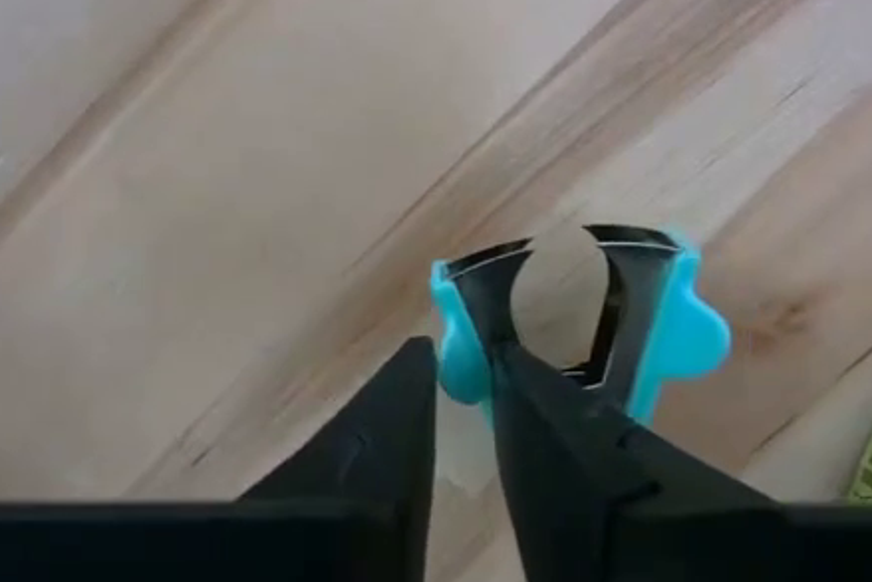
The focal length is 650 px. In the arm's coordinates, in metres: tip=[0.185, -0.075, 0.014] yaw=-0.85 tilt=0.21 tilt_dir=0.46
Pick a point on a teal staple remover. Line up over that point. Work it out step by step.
Teal staple remover: pixel (662, 338)
Spot straight below the gripper: (464, 369)
Error right in the image ≈ 0.034 m
Error up in the image ≈ 0.005 m
Image right, in the arm's axes = (cos(yaw), sin(yaw)) = (cos(-0.85), sin(-0.85)) = (0.660, -0.751)
Image up, in the arm's axes = (-sin(yaw), cos(yaw)) = (0.751, 0.660)
Move = error right × image right + error up × image up = 0.034 × (0.660, -0.751) + 0.005 × (0.751, 0.660) = (0.026, -0.022) m
New position = tip + move = (0.185, -0.075) + (0.026, -0.022) = (0.211, -0.097) m
Length of the move = √(0.026² + (-0.022)²) = 0.034 m
Lined up already (within 0.02 m)? 0.034 ≥ 0.02, so no
